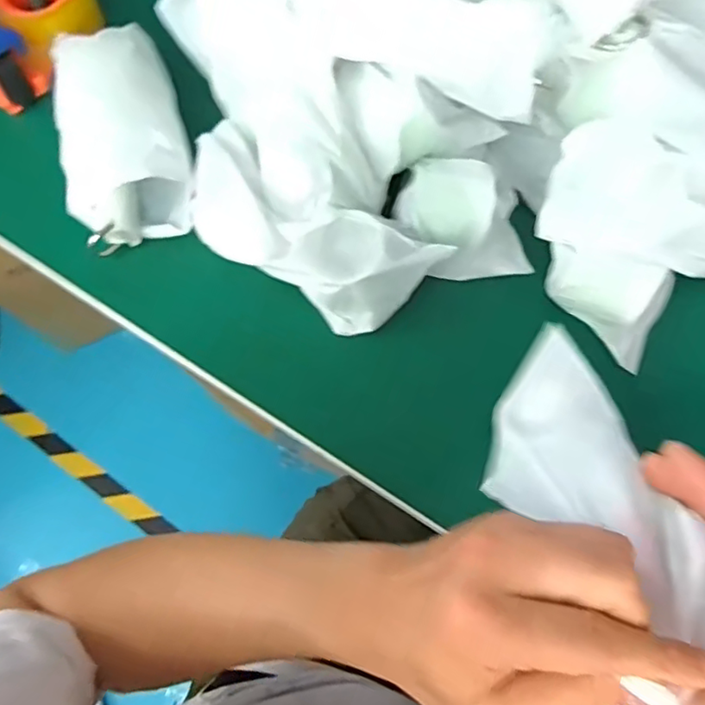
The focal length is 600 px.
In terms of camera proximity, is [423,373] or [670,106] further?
[423,373]

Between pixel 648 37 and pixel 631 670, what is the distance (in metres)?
0.384

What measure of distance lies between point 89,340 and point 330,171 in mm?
1006

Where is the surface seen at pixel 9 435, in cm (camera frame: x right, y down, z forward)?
(-72.8, 17.7, 126.0)

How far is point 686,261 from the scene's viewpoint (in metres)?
0.424

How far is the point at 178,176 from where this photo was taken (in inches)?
18.01

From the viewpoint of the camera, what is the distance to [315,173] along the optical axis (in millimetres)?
438

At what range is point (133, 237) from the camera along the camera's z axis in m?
0.506

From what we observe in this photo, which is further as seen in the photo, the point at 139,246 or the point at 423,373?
the point at 423,373

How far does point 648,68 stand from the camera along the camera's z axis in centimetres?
39.4

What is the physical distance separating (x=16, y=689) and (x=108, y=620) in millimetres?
61

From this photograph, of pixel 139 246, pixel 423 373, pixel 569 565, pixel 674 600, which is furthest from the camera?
pixel 423 373

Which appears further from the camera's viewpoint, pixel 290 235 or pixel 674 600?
pixel 290 235

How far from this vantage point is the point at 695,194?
400 millimetres

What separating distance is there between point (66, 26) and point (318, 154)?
291 millimetres

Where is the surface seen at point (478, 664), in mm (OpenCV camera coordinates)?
(48, 119, 226)

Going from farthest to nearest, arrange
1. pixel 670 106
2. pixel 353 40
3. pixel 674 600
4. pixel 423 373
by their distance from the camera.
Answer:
pixel 423 373 > pixel 353 40 > pixel 670 106 > pixel 674 600

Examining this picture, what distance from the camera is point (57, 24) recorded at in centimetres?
52.8

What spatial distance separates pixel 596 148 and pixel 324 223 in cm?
19.7

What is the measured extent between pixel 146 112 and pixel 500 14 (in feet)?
0.877

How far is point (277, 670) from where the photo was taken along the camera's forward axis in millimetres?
487

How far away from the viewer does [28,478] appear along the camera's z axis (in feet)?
4.092

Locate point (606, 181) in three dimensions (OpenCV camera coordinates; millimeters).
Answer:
(175, -118, 420)
